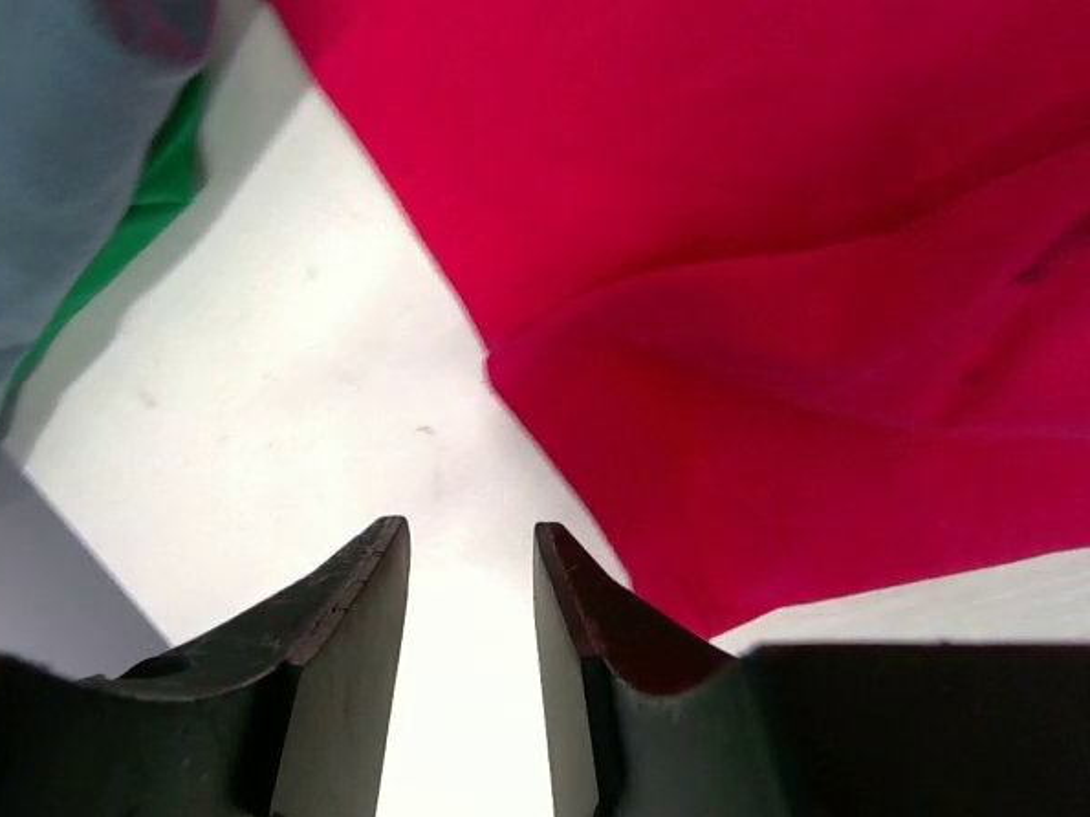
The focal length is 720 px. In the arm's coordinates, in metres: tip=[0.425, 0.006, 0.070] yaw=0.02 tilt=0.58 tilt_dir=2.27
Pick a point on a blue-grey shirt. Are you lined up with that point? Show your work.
Blue-grey shirt: pixel (28, 184)
Where the gripper would land: (547, 442)
Error right in the image ≈ -0.086 m
Error up in the image ≈ 0.067 m
Image right, in the arm's axes = (cos(yaw), sin(yaw)) = (cos(0.02), sin(0.02)) = (1.000, 0.020)
Image up, in the arm's axes = (-sin(yaw), cos(yaw)) = (-0.020, 1.000)
Move = error right * image right + error up * image up = -0.086 * (1.000, 0.020) + 0.067 * (-0.020, 1.000) = (-0.087, 0.065) m
Target = tip + move = (0.425, 0.006) + (-0.087, 0.065) = (0.338, 0.071) m
Length of the move = sqrt((-0.087)^2 + 0.065^2) = 0.109 m
Lined up (within 0.02 m)? 0.109 >= 0.02, so no
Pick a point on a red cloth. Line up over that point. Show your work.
Red cloth: pixel (797, 273)
Where the gripper would land: (547, 442)
Error right in the image ≈ 0.055 m
Error up in the image ≈ 0.051 m
Image right, in the arm's axes = (cos(yaw), sin(yaw)) = (cos(0.02), sin(0.02)) = (1.000, 0.020)
Image up, in the arm's axes = (-sin(yaw), cos(yaw)) = (-0.020, 1.000)
Move = error right * image right + error up * image up = 0.055 * (1.000, 0.020) + 0.051 * (-0.020, 1.000) = (0.054, 0.052) m
Target = tip + move = (0.425, 0.006) + (0.054, 0.052) = (0.479, 0.058) m
Length of the move = sqrt(0.054^2 + 0.052^2) = 0.075 m
Already lined up (within 0.02 m)? 0.075 >= 0.02, so no
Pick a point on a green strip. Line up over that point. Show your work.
Green strip: pixel (147, 211)
Where the gripper would land: (547, 442)
Error right in the image ≈ -0.106 m
Error up in the image ≈ 0.056 m
Image right, in the arm's axes = (cos(yaw), sin(yaw)) = (cos(0.02), sin(0.02)) = (1.000, 0.020)
Image up, in the arm's axes = (-sin(yaw), cos(yaw)) = (-0.020, 1.000)
Move = error right * image right + error up * image up = -0.106 * (1.000, 0.020) + 0.056 * (-0.020, 1.000) = (-0.107, 0.054) m
Target = tip + move = (0.425, 0.006) + (-0.107, 0.054) = (0.318, 0.060) m
Length of the move = sqrt((-0.107)^2 + 0.054^2) = 0.120 m
Already lined up (within 0.02 m)? 0.120 >= 0.02, so no
